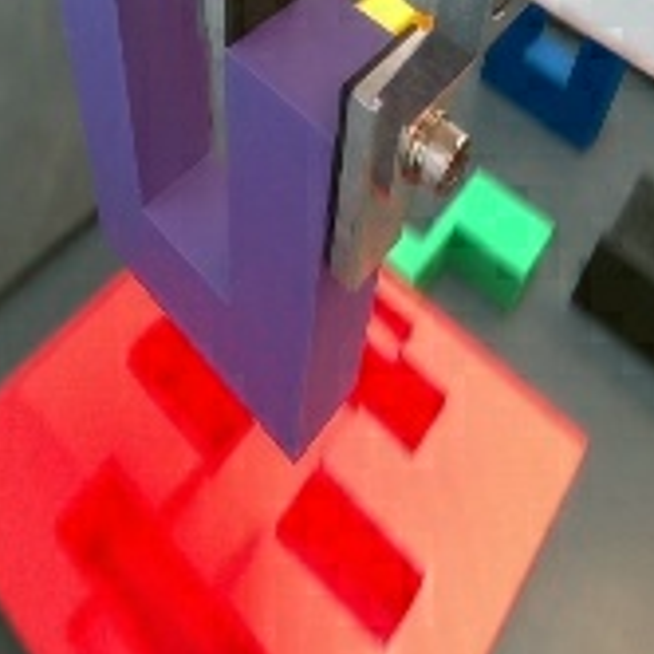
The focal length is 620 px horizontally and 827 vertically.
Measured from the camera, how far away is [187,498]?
0.289 m

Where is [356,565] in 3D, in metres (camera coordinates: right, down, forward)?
(0.014, 0.091, 0.318)

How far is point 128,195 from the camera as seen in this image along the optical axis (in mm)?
209

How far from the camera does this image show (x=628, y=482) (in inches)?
14.81

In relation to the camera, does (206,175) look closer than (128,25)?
No

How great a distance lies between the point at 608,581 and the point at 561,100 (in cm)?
29.0

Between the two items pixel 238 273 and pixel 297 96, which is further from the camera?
pixel 238 273

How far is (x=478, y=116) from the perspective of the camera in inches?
20.72

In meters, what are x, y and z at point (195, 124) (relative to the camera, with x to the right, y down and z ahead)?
(-0.045, -0.052, 0.207)

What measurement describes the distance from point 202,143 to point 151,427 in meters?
0.124

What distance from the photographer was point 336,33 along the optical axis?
0.143 metres

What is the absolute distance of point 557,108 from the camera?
0.513 m

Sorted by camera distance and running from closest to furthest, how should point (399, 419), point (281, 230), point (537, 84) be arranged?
1. point (281, 230)
2. point (399, 419)
3. point (537, 84)

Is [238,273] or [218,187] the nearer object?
[238,273]

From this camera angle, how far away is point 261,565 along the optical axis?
270 millimetres

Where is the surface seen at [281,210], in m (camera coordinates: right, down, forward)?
(-0.011, -0.021, 0.149)

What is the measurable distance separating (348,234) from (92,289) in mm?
304

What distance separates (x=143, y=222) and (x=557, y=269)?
332mm

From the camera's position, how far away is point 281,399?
0.193 m

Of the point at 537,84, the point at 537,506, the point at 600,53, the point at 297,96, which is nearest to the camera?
the point at 297,96

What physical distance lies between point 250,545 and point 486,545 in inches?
4.22

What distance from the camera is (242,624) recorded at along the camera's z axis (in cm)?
25.8

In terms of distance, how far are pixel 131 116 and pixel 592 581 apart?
298 millimetres
